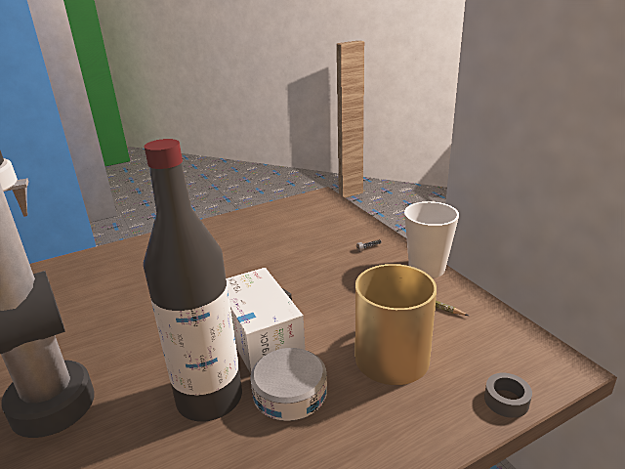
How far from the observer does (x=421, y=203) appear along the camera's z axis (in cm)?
78.7

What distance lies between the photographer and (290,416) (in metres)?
0.541

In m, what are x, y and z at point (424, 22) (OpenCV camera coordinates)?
(0.575, -1.086, 2.612)

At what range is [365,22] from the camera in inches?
107.52

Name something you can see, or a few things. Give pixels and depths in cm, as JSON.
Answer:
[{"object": "cup", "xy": [430, 237], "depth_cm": 73.5}, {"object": "mug", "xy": [394, 330], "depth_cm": 55.1}, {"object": "can", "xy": [289, 384], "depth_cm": 54.9}, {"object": "box", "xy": [263, 317], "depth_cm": 60.5}]

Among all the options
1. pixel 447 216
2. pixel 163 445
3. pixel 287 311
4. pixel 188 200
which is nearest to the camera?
pixel 188 200

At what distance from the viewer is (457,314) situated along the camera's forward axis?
699 millimetres

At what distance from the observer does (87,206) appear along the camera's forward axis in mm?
2697

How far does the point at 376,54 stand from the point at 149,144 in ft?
8.392

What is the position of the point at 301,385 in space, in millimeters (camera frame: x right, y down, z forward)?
(-12, 162, 547)

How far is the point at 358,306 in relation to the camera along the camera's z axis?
572 mm

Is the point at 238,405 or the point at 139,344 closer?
the point at 238,405

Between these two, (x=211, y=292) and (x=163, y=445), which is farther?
(x=163, y=445)

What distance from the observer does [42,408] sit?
0.532m

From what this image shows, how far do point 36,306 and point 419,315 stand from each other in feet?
1.269

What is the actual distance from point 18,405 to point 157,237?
10.10 inches

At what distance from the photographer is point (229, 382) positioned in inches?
21.54

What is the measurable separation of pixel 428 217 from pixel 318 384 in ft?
1.170
